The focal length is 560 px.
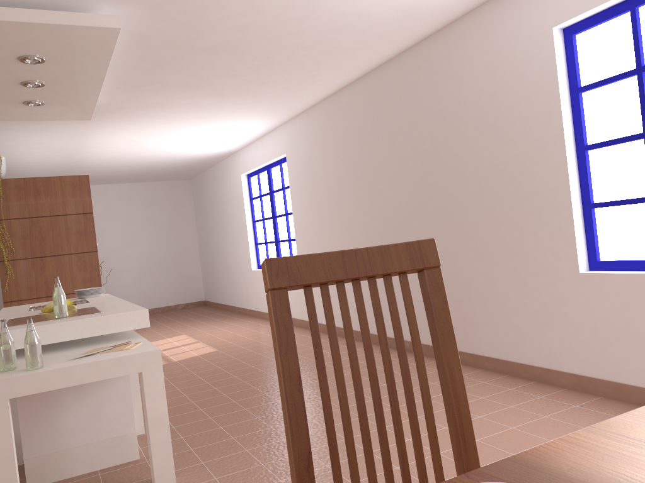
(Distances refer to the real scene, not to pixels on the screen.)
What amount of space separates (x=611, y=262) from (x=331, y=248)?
127 inches

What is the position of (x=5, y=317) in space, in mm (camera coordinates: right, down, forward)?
(-2056, 493, 3628)

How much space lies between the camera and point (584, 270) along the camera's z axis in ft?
10.7

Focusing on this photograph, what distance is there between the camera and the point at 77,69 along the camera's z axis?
3.66 meters

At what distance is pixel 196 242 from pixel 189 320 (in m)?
2.46

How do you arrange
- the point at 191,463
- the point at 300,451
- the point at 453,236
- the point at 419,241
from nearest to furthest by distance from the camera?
the point at 300,451 < the point at 419,241 < the point at 191,463 < the point at 453,236

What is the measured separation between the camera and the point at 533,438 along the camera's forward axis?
8.89ft

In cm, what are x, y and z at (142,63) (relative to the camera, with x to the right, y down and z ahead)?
(-132, -130, 410)

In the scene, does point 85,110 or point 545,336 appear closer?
point 545,336

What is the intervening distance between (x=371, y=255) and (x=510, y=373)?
10.3 feet

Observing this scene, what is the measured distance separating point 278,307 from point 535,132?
2937mm

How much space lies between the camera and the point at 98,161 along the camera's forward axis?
7849 millimetres

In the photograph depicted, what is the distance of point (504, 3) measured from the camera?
139 inches

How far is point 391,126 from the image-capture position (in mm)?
4769

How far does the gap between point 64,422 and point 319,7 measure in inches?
109

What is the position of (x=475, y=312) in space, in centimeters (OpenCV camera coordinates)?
(111, 52, 408)

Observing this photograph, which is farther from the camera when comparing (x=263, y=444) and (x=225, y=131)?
(x=225, y=131)

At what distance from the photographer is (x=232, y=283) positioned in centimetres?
926

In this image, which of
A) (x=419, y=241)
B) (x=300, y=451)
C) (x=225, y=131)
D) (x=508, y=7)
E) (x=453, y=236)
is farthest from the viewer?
(x=225, y=131)

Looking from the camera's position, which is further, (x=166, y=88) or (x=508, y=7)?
(x=166, y=88)

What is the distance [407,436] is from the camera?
9.57ft

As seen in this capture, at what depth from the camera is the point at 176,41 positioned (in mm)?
3730

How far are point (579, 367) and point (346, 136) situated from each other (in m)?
3.06
